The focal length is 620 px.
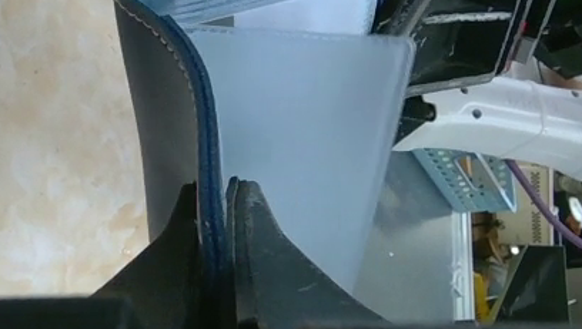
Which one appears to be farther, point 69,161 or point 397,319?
point 69,161

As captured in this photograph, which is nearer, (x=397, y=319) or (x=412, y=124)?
(x=397, y=319)

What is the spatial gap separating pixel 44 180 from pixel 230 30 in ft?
0.784

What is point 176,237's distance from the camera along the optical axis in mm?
105

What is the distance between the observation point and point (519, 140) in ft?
1.558

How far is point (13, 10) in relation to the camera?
343 millimetres

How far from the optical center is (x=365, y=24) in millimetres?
170

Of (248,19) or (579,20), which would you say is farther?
(579,20)

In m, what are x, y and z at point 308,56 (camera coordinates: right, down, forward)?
(0.004, -0.028, 0.158)

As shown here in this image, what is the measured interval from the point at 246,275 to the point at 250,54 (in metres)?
0.071

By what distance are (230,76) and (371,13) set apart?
0.049m

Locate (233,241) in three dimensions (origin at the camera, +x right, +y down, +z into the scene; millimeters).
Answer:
(-10, 13, 104)

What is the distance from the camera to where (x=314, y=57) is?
0.159 meters

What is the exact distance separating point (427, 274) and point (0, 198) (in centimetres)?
60.3

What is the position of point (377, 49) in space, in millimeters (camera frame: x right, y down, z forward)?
(24, -32, 174)

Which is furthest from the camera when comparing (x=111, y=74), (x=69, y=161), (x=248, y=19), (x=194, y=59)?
(x=111, y=74)

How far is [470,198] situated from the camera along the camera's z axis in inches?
35.87

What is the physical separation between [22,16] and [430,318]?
1.208 ft

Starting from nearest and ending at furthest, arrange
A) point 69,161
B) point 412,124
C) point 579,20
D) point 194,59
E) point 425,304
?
point 194,59 → point 579,20 → point 69,161 → point 412,124 → point 425,304

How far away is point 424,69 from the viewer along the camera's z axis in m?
0.217

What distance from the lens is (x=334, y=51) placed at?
0.537 ft

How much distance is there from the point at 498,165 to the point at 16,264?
0.704 metres

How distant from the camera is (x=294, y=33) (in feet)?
0.502
